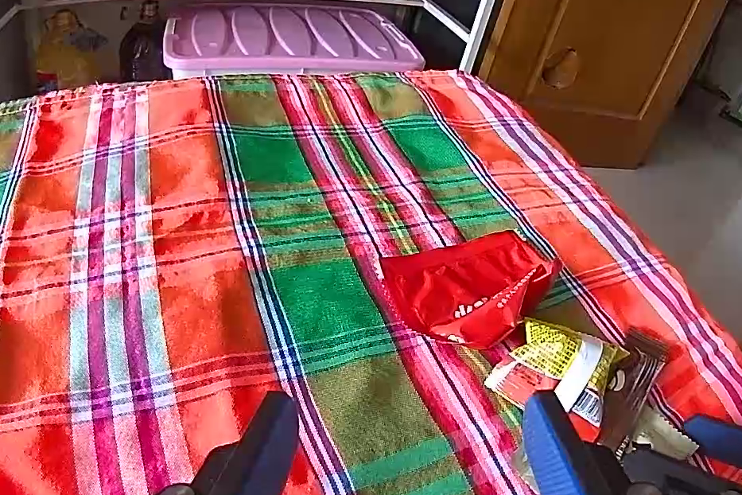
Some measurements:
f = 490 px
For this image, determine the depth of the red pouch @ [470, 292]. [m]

The depth is 0.239 m.

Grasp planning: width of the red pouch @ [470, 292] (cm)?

Best guess: 7.8 cm.

